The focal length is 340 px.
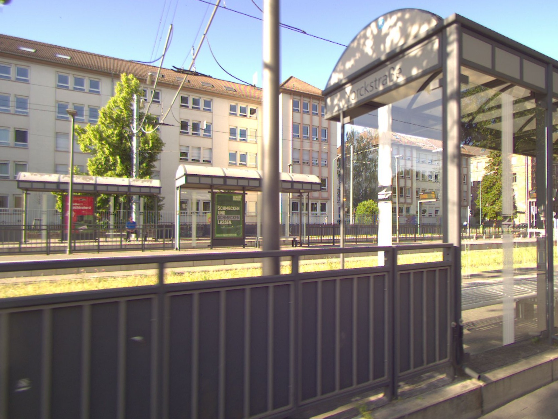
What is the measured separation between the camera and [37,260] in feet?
30.9

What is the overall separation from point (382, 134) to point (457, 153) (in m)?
0.89

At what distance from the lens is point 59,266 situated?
943 centimetres

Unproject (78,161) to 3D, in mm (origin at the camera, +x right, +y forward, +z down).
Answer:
(-21893, 39410, -4999)

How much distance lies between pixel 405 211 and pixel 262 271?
55352 millimetres

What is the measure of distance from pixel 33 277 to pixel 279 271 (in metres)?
5.83

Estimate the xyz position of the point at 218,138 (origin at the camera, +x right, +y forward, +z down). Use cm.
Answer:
(-786, 4618, -898)

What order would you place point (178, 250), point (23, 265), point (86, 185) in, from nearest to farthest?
point (23, 265) → point (178, 250) → point (86, 185)

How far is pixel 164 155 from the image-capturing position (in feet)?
142

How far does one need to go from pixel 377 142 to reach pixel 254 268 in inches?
300

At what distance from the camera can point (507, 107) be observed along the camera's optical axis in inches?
114

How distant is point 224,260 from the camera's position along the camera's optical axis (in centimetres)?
1132

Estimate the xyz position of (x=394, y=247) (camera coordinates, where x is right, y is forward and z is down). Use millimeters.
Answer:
(770, 2230, 242)

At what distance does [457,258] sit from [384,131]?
4.22 feet

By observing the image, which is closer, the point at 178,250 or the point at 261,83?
the point at 261,83

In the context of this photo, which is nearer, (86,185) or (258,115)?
(258,115)

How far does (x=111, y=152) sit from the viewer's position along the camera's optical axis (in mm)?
31109

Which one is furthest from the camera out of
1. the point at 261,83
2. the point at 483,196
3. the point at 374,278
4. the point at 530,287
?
the point at 483,196

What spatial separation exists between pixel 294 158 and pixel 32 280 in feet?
126

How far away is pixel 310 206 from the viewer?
5270 centimetres

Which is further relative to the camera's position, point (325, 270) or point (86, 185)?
point (86, 185)

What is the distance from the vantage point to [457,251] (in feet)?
8.60

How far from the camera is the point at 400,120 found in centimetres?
482
